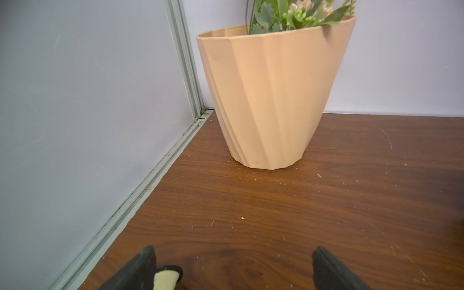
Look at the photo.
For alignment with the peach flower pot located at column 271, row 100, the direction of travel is right.
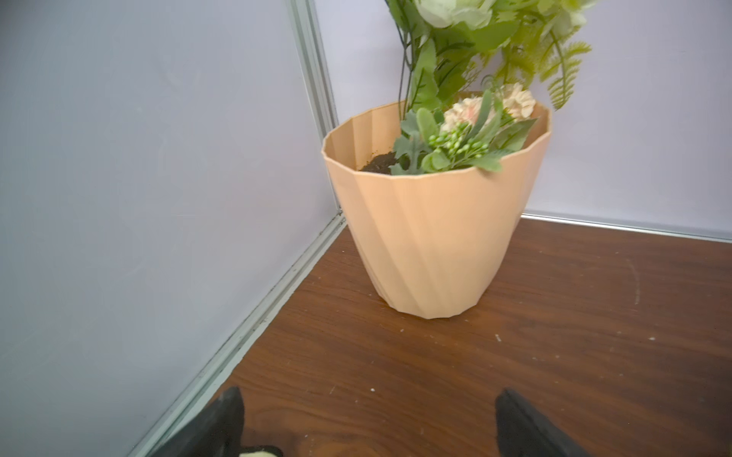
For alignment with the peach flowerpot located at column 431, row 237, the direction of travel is right.
